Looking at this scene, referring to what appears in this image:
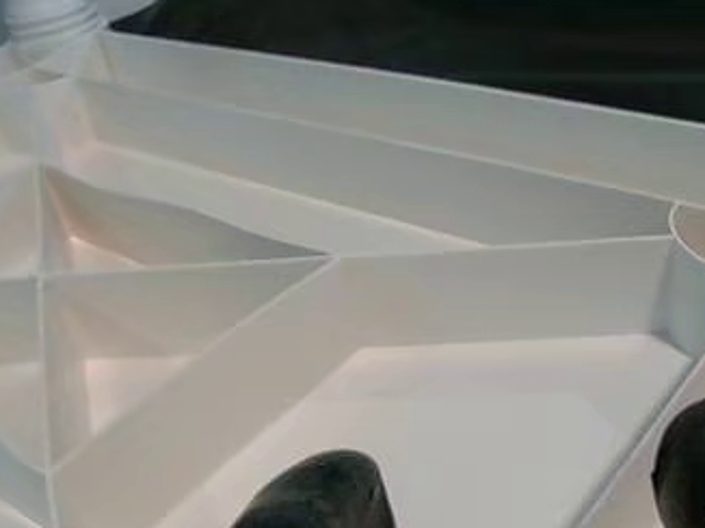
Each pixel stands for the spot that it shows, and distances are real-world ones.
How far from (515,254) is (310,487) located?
0.153 meters

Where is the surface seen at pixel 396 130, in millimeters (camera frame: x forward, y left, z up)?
(329, -17, 48)

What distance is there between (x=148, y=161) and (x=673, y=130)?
0.748 ft

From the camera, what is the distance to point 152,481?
0.199 meters

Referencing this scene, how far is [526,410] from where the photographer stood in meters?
0.216

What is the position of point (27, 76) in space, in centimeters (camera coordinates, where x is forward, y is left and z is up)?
(41.7, 14.2, 8.1)

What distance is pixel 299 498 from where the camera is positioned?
8.2 centimetres

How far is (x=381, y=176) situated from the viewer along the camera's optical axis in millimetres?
309

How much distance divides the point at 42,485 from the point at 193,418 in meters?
0.037

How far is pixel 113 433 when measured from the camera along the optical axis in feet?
0.640

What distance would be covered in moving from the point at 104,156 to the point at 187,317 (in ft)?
0.600

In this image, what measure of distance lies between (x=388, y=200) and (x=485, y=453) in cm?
12.6

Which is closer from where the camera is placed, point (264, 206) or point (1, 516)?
point (1, 516)

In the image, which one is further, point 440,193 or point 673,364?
point 440,193

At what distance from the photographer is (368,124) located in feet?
1.103

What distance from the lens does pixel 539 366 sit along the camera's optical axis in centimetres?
22.8

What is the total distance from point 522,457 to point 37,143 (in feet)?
0.938

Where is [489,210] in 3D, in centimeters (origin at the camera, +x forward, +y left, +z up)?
(28.2, -4.4, 1.6)

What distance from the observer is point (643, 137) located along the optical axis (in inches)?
10.64

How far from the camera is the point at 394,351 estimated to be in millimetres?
244

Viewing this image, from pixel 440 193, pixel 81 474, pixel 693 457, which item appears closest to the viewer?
pixel 693 457

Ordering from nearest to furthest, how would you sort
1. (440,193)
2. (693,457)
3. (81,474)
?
(693,457)
(81,474)
(440,193)
